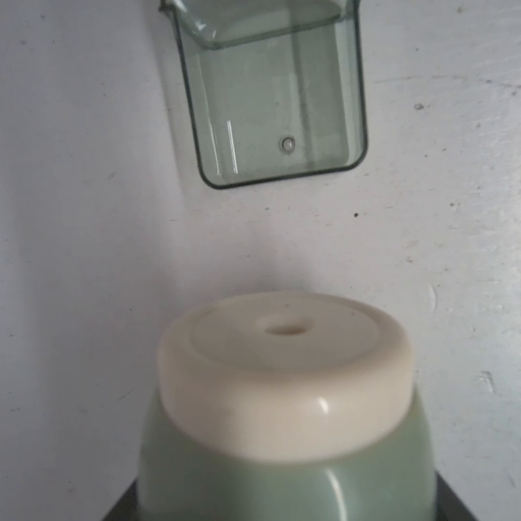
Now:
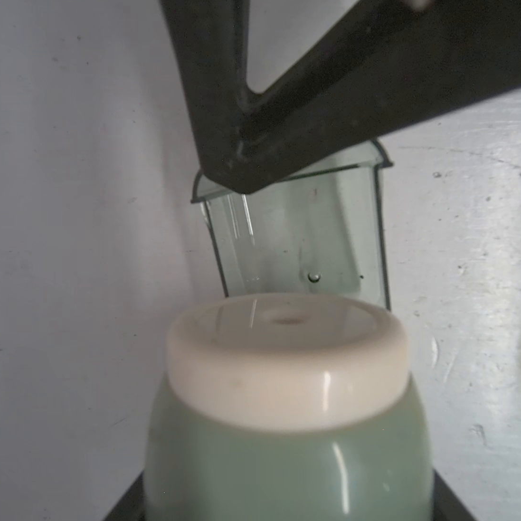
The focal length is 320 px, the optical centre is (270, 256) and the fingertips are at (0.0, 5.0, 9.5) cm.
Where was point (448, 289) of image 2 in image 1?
[441, 230]
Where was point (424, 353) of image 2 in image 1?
[421, 301]
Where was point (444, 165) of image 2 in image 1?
[425, 94]
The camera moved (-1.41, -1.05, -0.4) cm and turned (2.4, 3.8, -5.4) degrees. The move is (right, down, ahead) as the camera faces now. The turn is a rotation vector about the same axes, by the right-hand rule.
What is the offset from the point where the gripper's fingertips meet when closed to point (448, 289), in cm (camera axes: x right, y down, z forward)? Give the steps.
Match in image 1: (441, 230)
Lens distortion: small
Corrected for the turn = (441, 230) rotated by (-2.4, -3.8, 5.4) degrees = (415, 259)
Parallax in x = 415 - 448 = -33 px
Pixels from centre = 415 - 270 = 145 px
Depth = (focal length · move right - pixels from centre · move ahead) / parallax = (320 · (-1.41) - 145 · (-0.4)) / (-33) = (-451.2 - (-58)) / (-33) = -393.2 / (-33) = 11.9 cm
Right of the camera = (x - centre x) · depth / focal length = (448 - 270) · 11.9 / 320 = 6.6 cm
Down from the camera = (y - centre y) · depth / focal length = (289 - 256) · 11.9 / 320 = 1.2 cm
From the fingertips = (right, down, depth) - fingertips = (6.6, 1.2, 11.9) - (0.0, 5.0, 9.5) = (6.6, -3.8, 2.4) cm
Between the fingers? no
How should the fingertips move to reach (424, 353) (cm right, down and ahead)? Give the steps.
Match in image 1: (421, 301)
Lens distortion: small
Corrected for the turn = (421, 301) rotated by (-2.4, -3.8, 5.4) degrees = (391, 326)
Parallax in x = 391 - 424 = -33 px
Pixels from centre = 391 - 270 = 121 px
Depth = (focal length · move right - pixels from centre · move ahead) / parallax = (320 · (-1.41) - 121 · (-0.4)) / (-33) = (-451.2 - (-48.4)) / (-33) = -402.8 / (-33) = 12.2 cm
Right of the camera ≈ 5.8 cm
Down from the camera ≈ 3.4 cm
From the fingertips = (right, down, depth) - fingertips = (5.8, 3.4, 12.2) - (0.0, 5.0, 9.5) = (5.8, -1.6, 2.7) cm
Between the fingers? no
